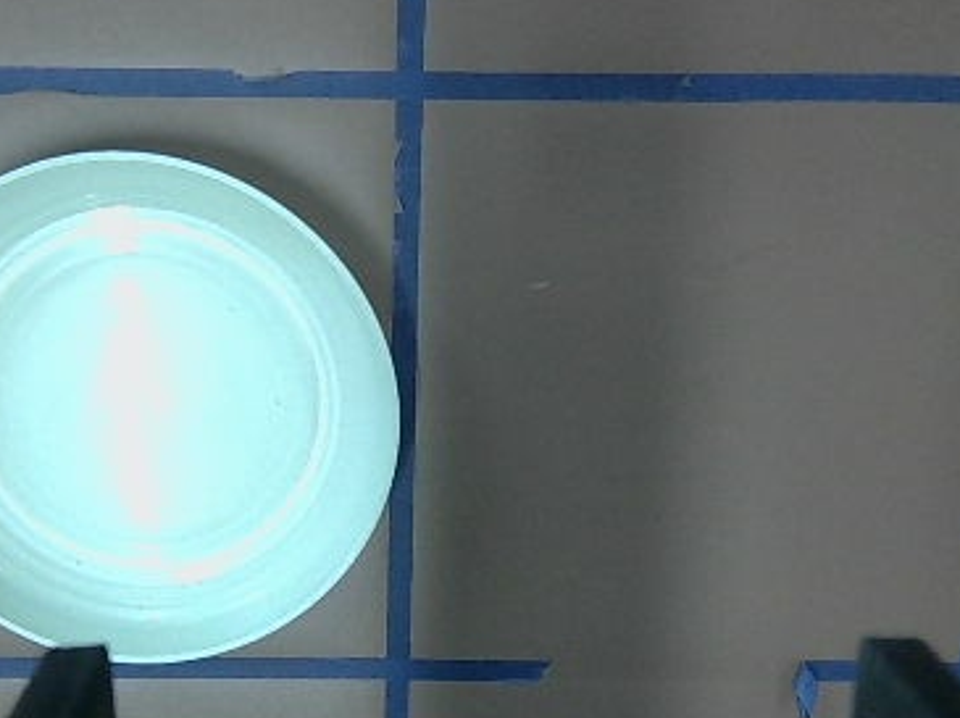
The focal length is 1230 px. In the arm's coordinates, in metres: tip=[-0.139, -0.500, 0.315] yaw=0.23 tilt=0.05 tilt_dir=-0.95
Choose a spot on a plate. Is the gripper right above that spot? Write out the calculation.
Plate: at (135, 408)
Where the gripper would land: (424, 269)
Gap right in the image ~ -0.111 m
Gap up in the image ~ -0.050 m
Image right, in the arm's axes = (cos(yaw), sin(yaw)) = (cos(0.23), sin(0.23)) = (0.974, 0.228)
Image up, in the arm's axes = (-sin(yaw), cos(yaw)) = (-0.228, 0.974)
Move = gap right * image right + gap up * image up = -0.111 * (0.974, 0.228) + (-0.050) * (-0.228, 0.974) = (-0.097, -0.074) m
New position = tip + move = (-0.139, -0.500) + (-0.097, -0.074) = (-0.236, -0.574) m
Length of the move = sqrt((-0.097)**2 + (-0.074)**2) = 0.122 m
Lined up (within 0.02 m)? 0.122 >= 0.02, so no
